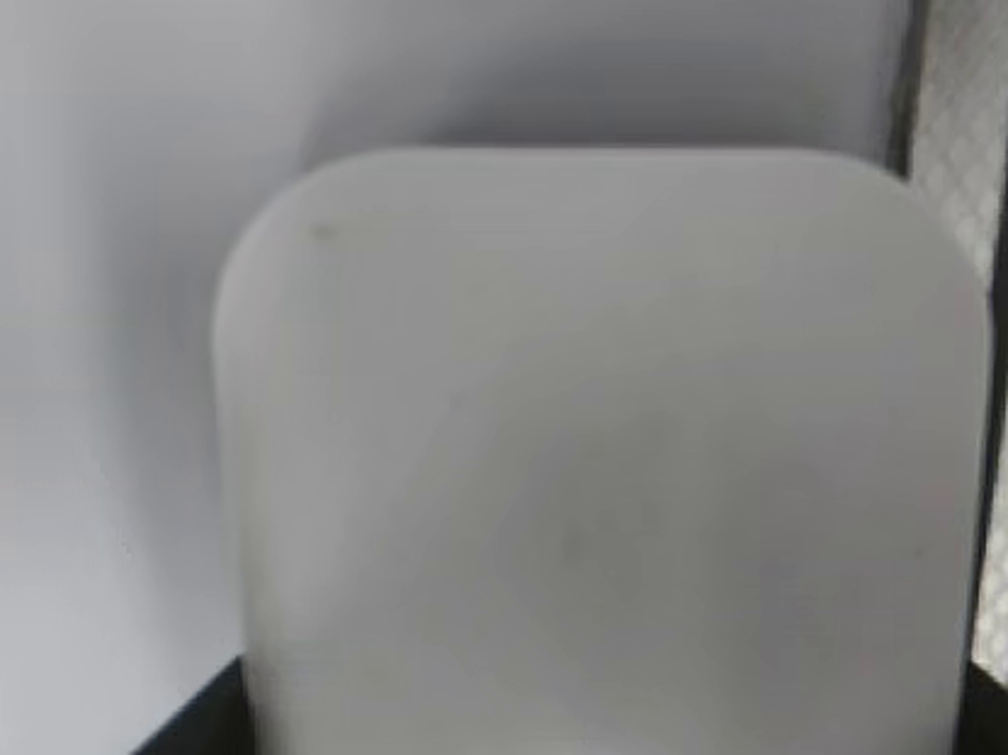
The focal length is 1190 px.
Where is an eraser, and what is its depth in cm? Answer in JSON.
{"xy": [606, 598], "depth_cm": 10.0}
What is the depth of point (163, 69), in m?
0.118
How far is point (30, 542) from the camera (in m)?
0.139
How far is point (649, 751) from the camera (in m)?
0.104
